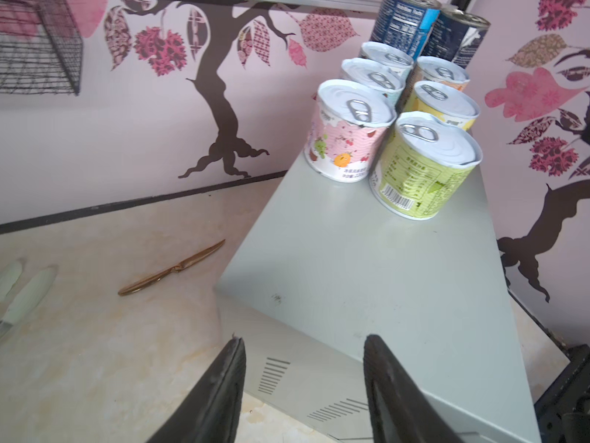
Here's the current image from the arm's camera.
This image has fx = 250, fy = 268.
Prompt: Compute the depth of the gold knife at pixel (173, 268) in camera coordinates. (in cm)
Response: Roughly 52.6 centimetres

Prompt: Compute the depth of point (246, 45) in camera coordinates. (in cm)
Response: Roughly 51.0 centimetres

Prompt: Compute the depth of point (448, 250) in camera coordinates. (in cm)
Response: Roughly 21.4 centimetres

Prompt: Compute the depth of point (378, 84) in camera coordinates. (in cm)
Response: Roughly 25.8 centimetres

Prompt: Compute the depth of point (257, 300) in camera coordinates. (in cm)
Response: Roughly 16.2 centimetres

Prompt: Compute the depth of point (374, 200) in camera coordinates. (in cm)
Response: Roughly 23.8 centimetres

